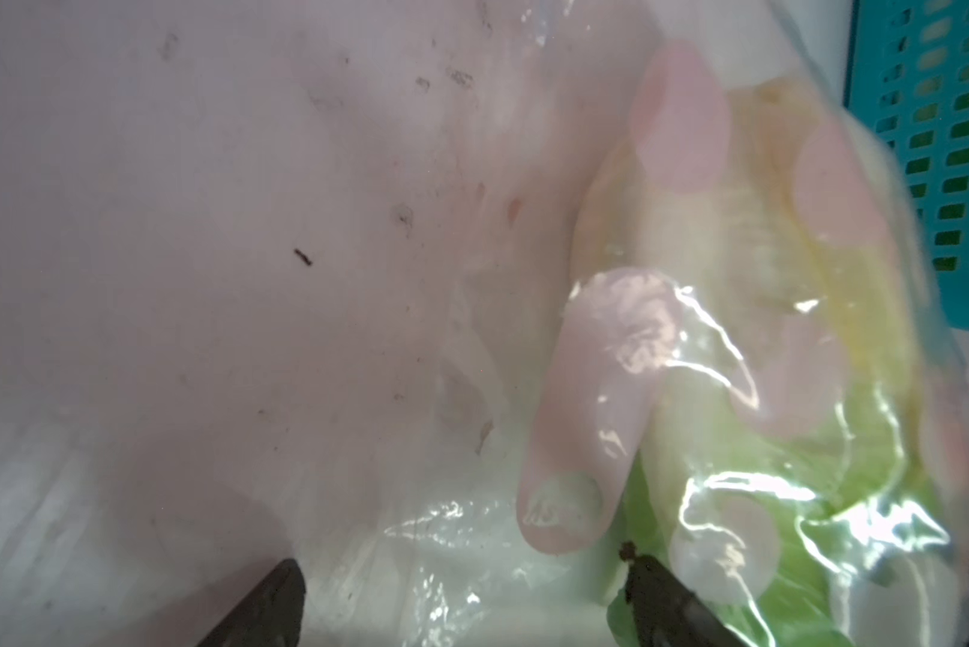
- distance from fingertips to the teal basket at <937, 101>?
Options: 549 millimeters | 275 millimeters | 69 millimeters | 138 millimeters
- 275 millimeters
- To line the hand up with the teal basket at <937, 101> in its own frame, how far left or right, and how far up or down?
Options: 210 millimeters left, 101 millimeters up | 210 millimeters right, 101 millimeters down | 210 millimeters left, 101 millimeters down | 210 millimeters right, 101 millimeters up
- 210 millimeters right, 101 millimeters up
